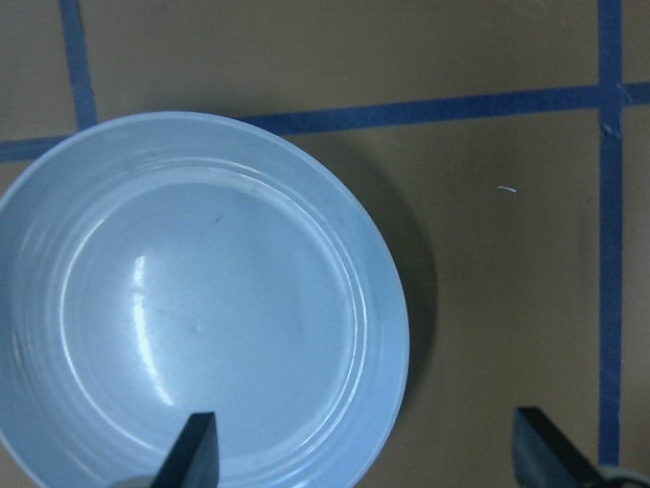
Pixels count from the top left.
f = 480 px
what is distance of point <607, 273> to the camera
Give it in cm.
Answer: About 22.0 centimetres.
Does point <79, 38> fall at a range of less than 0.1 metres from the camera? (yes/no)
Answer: No.
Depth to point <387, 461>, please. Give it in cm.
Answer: About 24.1 centimetres.
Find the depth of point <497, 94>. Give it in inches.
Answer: About 8.4 inches.
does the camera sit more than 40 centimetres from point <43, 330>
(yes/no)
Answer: No.
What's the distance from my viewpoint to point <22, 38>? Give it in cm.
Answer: About 22.5 centimetres.
